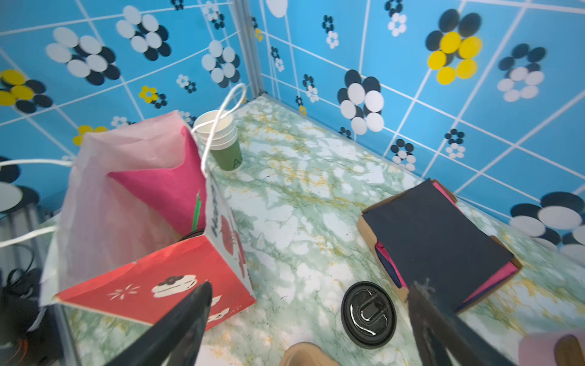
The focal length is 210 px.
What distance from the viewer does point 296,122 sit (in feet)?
2.328

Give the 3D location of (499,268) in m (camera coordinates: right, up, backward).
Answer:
(0.338, -0.152, -0.362)

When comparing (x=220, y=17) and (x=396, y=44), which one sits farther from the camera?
(x=220, y=17)

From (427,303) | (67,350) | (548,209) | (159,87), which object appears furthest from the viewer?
(159,87)

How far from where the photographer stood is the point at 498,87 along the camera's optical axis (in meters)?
0.372

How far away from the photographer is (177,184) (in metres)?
0.313

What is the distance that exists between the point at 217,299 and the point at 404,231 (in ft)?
1.113

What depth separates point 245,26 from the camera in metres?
0.697

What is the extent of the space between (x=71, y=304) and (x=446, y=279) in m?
0.468

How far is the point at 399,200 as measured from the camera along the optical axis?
17.50 inches

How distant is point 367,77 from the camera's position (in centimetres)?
52.9

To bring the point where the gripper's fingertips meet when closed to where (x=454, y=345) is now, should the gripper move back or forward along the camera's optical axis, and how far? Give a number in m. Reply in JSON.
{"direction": "back", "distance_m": 0.030}

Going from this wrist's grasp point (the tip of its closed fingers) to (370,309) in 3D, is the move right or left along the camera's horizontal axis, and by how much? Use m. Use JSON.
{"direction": "right", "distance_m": 0.101}

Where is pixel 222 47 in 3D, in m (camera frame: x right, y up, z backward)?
(-0.295, 0.414, -0.692)

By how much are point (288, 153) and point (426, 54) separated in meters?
0.396

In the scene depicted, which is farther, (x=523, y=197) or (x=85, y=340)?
(x=523, y=197)

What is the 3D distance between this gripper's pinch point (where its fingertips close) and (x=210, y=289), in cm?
5.1

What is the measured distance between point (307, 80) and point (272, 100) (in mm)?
203

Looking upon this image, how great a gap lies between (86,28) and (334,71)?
1.926 feet

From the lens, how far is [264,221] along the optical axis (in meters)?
0.481

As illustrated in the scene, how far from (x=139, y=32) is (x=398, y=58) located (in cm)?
65.0

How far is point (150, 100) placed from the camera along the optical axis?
0.613 meters

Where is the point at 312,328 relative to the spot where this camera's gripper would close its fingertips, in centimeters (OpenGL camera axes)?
(0.7, -19.6, -25.9)

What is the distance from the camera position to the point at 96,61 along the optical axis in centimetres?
49.3

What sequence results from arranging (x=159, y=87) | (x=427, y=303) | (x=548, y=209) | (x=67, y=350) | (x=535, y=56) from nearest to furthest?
(x=427, y=303) < (x=535, y=56) < (x=67, y=350) < (x=548, y=209) < (x=159, y=87)

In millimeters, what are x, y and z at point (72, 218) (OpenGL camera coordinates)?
(-233, -38, -201)
